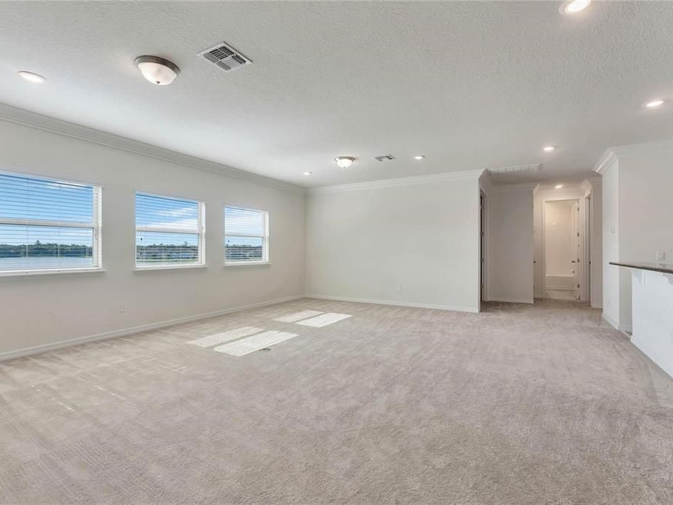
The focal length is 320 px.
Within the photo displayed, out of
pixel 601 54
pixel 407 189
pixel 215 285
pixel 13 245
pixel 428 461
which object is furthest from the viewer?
pixel 407 189

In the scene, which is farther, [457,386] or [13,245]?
[13,245]

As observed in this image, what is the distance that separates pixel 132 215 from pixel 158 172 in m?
0.79

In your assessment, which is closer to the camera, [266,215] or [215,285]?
[215,285]

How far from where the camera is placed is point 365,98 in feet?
10.2

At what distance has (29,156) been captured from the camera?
3.59m

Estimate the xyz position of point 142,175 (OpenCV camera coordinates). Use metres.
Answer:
(-2.81, -1.12, 4.64)

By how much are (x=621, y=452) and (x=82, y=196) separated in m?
5.66

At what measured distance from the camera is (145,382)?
9.43 ft

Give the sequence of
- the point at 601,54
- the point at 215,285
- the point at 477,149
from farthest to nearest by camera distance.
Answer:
the point at 215,285
the point at 477,149
the point at 601,54

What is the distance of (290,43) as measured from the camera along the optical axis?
7.55ft

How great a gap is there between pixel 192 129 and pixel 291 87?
5.71 feet

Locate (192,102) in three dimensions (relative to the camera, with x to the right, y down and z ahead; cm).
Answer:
(-146, -152, 325)

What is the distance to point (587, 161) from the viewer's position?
5.27m

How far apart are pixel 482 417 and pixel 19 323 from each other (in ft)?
15.5

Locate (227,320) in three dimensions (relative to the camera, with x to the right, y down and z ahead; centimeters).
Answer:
(-180, 113, 530)

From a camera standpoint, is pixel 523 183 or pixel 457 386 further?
pixel 523 183

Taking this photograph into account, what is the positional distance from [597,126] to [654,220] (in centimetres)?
180

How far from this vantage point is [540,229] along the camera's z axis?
310 inches

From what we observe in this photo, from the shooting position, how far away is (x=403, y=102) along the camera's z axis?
10.5 feet

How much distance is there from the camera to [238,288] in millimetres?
6163

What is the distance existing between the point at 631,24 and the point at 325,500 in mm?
3333

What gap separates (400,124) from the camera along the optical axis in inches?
149
